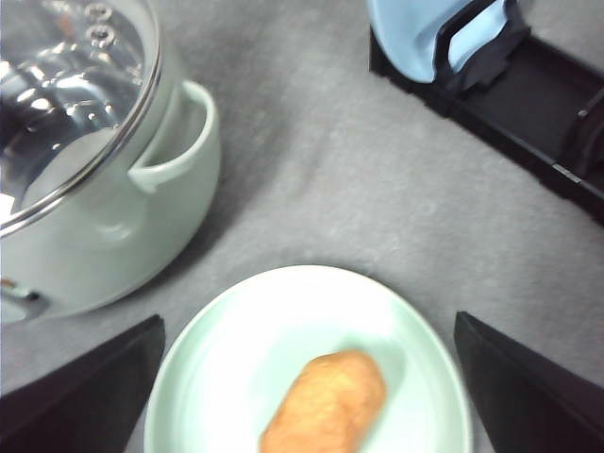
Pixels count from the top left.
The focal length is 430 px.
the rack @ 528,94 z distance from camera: 37.9 cm
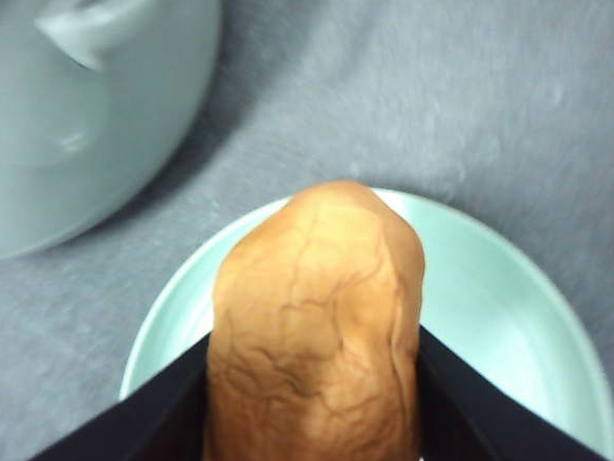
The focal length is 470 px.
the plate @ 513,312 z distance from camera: 20.6 cm
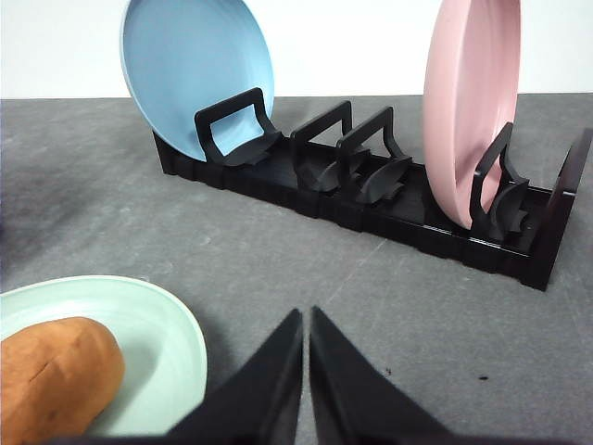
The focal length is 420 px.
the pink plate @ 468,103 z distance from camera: 35.2 cm
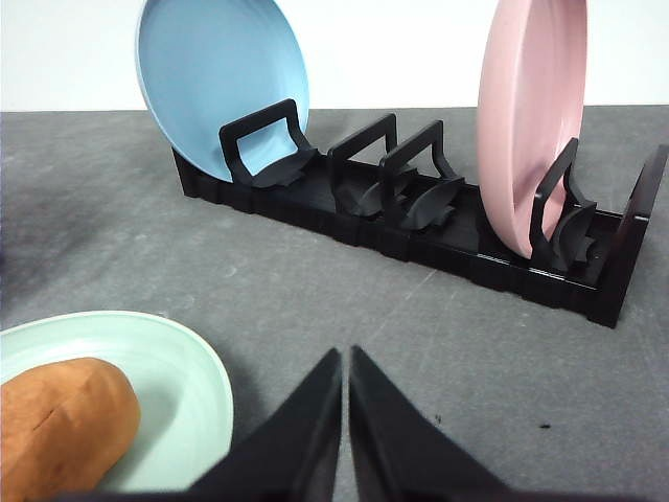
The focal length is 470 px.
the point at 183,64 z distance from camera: 43.5 cm
